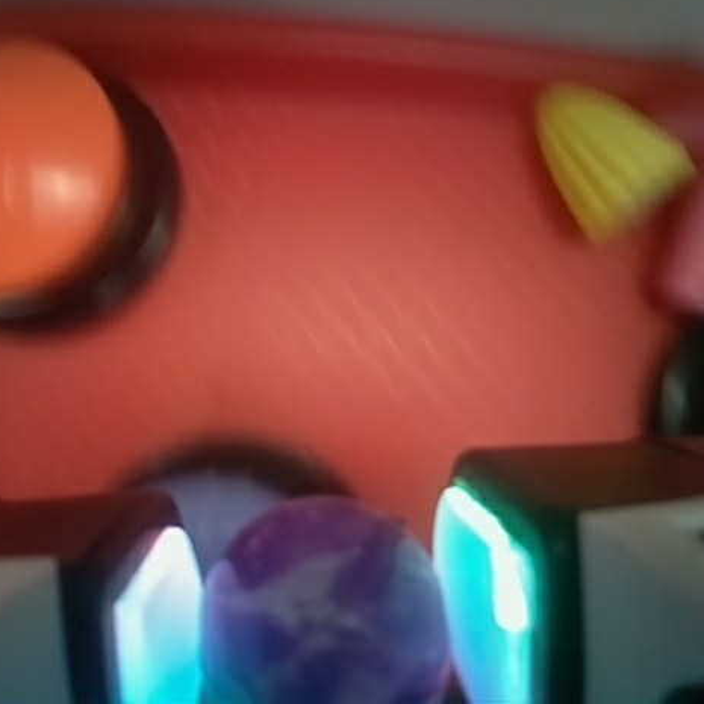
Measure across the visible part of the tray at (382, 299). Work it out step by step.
True size ≈ 12.4 cm
Edges: (281, 444), (298, 23)
Size in the image = √((298 - 281)² + (444 - 23)²) = 421 px
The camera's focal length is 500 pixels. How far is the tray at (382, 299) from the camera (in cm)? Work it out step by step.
Depth = focal length × true size / size in the image = 500 × 12.4 / 421 = 14.7 cm
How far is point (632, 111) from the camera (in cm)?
14.2
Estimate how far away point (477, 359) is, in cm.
15.0
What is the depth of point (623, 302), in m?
0.151
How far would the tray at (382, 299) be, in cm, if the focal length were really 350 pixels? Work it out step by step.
Depth = focal length × true size / size in the image = 350 × 12.4 / 421 = 10.3 cm
